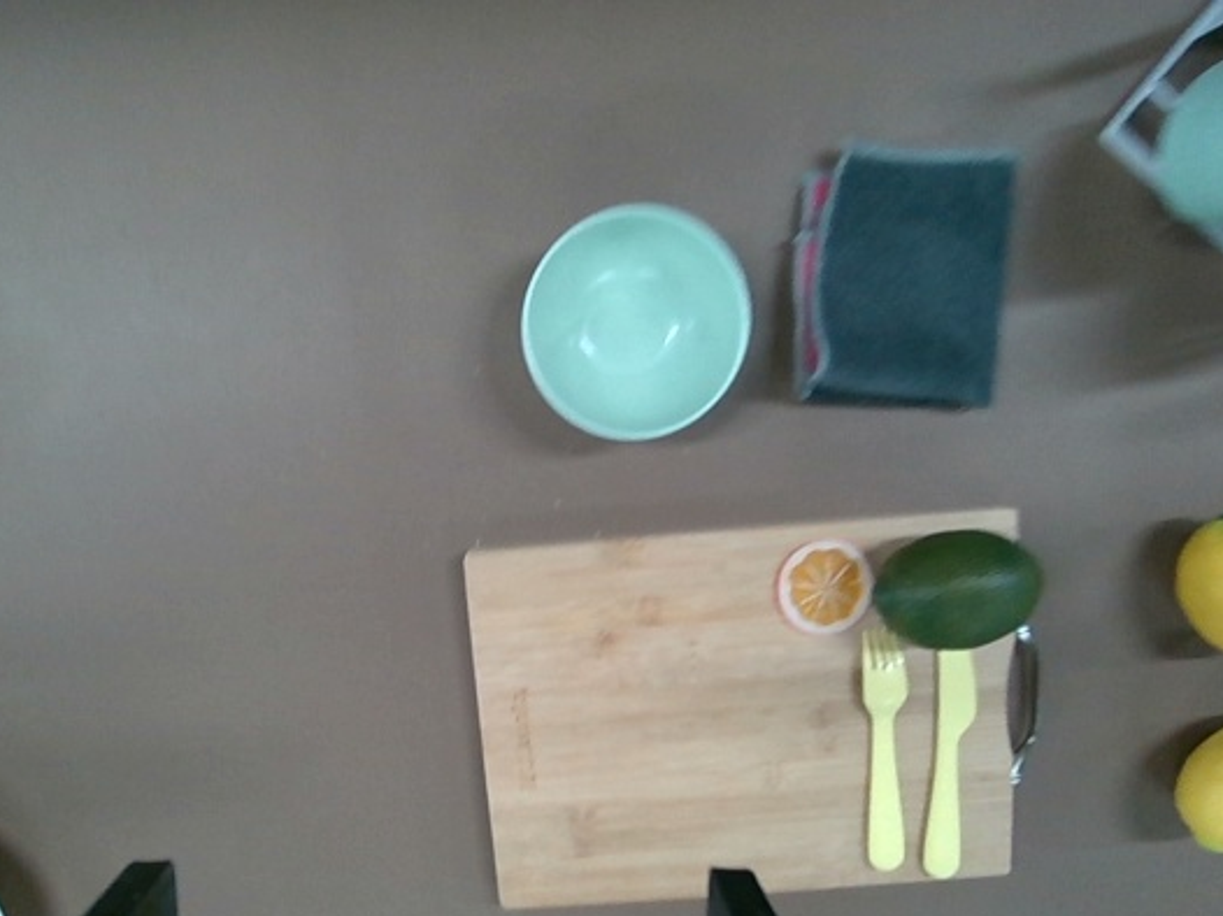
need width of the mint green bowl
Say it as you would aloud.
five inches
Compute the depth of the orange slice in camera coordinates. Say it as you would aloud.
twenty-one inches
